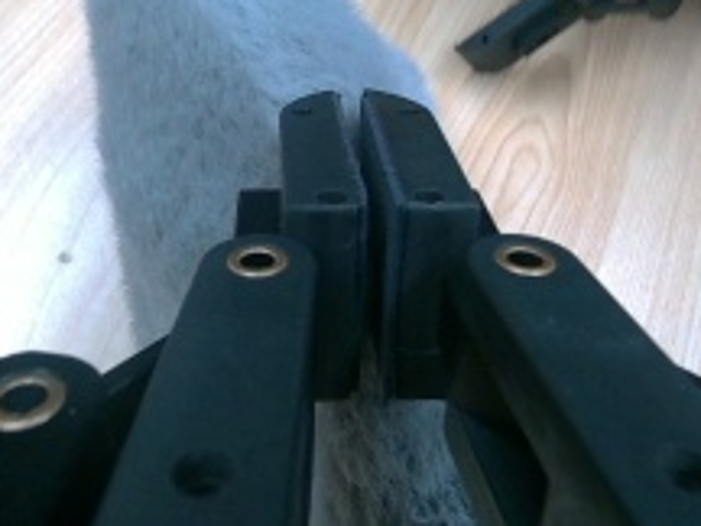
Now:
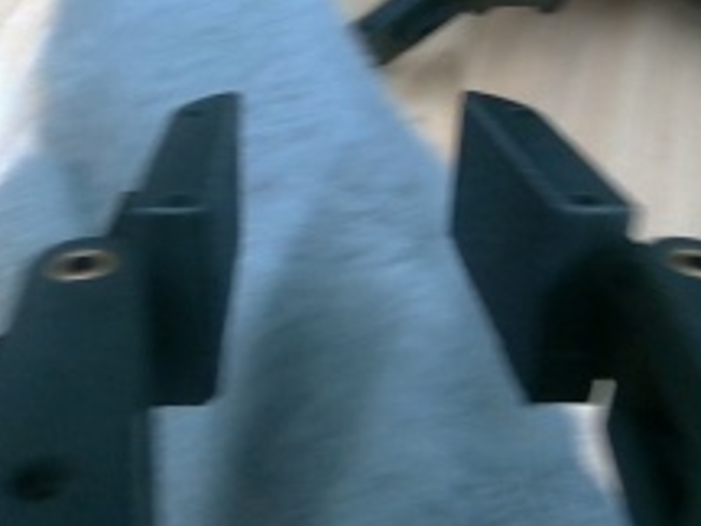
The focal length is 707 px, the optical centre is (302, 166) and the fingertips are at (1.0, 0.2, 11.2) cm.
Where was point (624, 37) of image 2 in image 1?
out of view
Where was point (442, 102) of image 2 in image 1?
[554, 104]
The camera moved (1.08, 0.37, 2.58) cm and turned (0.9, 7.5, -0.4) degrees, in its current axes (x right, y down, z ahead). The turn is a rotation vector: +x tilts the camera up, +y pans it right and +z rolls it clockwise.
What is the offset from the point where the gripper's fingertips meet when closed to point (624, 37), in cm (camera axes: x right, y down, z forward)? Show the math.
Match in image 1: out of view, so can't triangulate
Depth ≈ 29.7 cm
Right of the camera = (x - centre x) * depth / focal length = (624 - 302) * 29.7 / 707 = 13.5 cm
Down from the camera = (y - centre y) * depth / focal length = (37 - 166) * 29.7 / 707 = -5.4 cm
From the fingertips = (right, down, depth) - fingertips = (13.5, -5.4, 29.7) - (1.0, 0.2, 11.2) = (12.5, -5.6, 18.5) cm
Would the fingertips close on that exact spot? no
